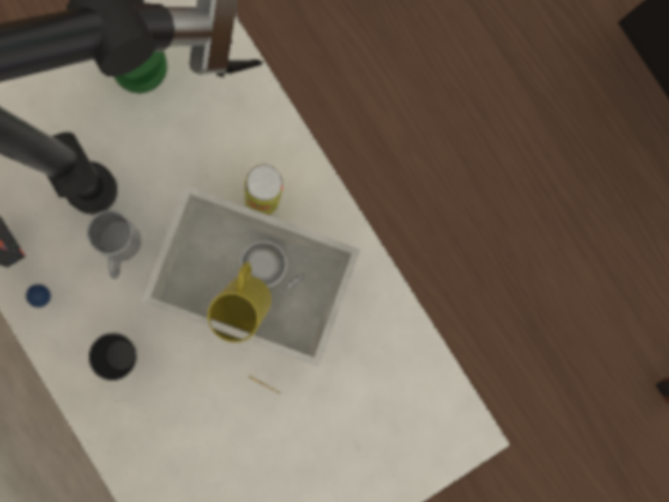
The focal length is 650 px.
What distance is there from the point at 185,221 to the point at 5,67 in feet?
1.665

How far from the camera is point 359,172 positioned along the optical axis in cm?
190.8

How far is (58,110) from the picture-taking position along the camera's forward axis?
1135mm

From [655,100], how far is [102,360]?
177.5 cm

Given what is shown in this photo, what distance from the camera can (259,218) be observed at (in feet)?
3.409

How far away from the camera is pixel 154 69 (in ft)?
3.716

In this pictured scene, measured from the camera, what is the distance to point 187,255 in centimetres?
113.1

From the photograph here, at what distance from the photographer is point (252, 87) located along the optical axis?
3.900 feet

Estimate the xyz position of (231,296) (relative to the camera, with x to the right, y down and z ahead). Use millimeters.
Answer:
(-180, 79, 1109)

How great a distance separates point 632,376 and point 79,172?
1.657 m

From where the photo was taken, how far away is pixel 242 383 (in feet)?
3.672

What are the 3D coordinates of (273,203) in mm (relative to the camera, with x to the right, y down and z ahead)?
(-101, -78, 1064)

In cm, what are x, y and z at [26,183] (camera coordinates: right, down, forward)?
(-54.7, -12.1, 111.1)

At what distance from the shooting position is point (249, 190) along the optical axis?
1019mm

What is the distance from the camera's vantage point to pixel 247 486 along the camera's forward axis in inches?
43.22

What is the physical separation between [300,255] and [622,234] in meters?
1.220

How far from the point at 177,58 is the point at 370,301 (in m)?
0.563
